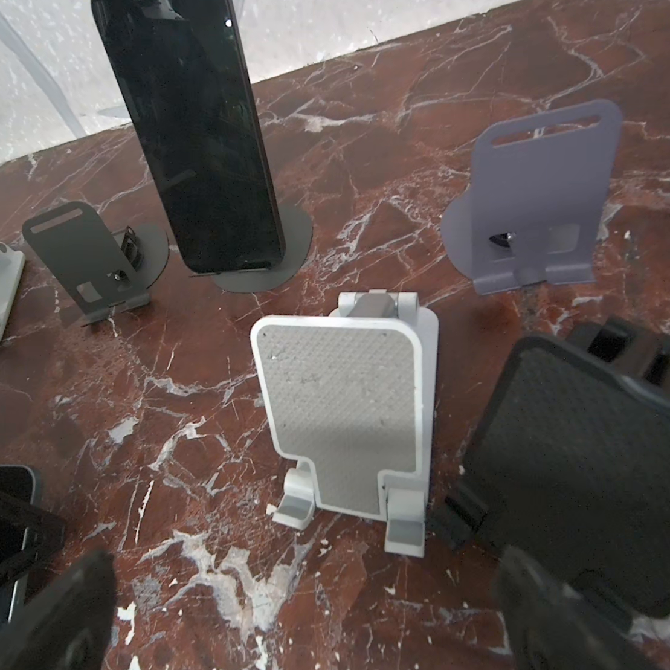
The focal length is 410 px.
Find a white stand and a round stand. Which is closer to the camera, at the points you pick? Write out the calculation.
White stand: pixel (345, 367), depth ≈ 15.3 cm
Round stand: pixel (244, 281), depth ≈ 30.1 cm
Depths: 15.3 < 30.1
Closer to the camera: white stand
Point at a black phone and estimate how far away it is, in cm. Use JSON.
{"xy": [164, 15], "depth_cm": 19.3}
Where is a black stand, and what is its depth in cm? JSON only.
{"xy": [104, 266], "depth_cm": 30.7}
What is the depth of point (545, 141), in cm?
17.8
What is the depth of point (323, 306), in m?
0.270
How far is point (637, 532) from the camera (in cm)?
11.6
